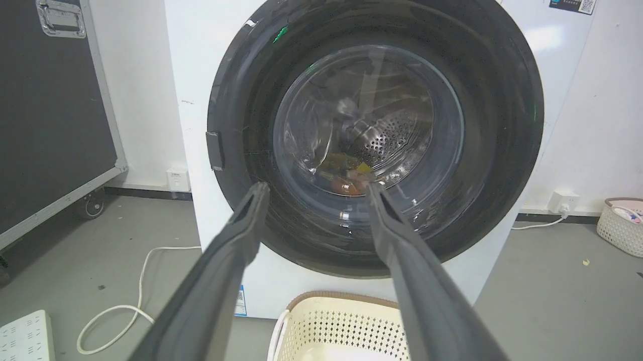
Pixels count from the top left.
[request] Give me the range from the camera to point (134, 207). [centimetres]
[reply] 107.2
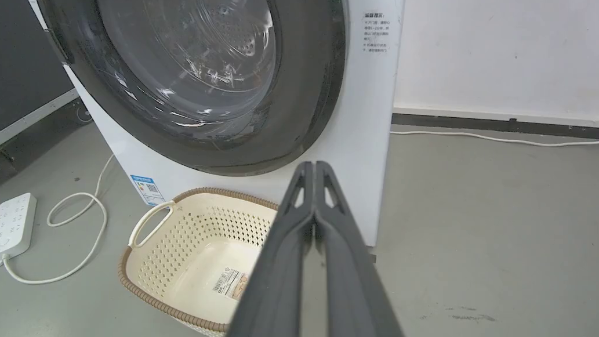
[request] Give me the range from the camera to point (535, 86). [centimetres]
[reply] 79.4
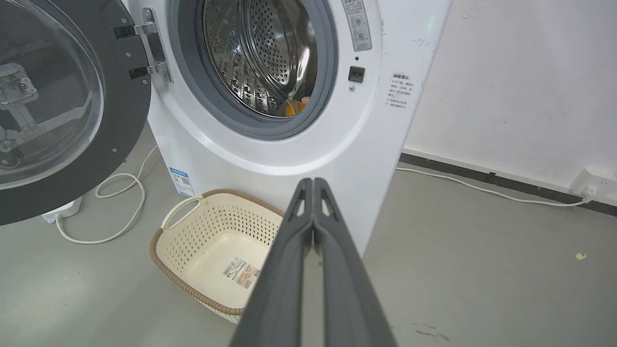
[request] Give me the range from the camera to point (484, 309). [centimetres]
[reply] 55.6
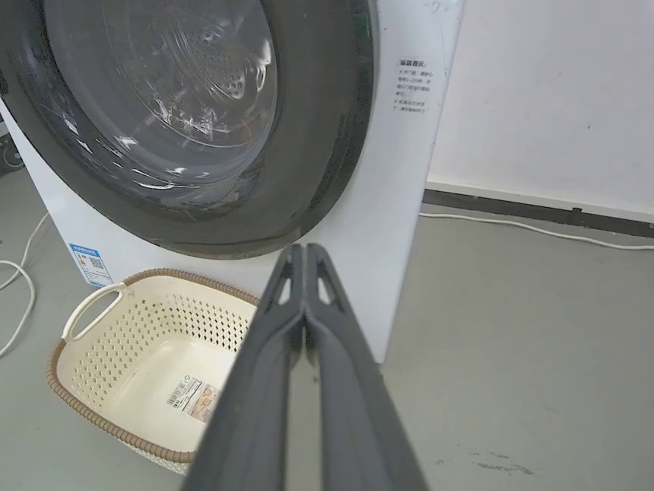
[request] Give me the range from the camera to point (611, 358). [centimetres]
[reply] 69.2
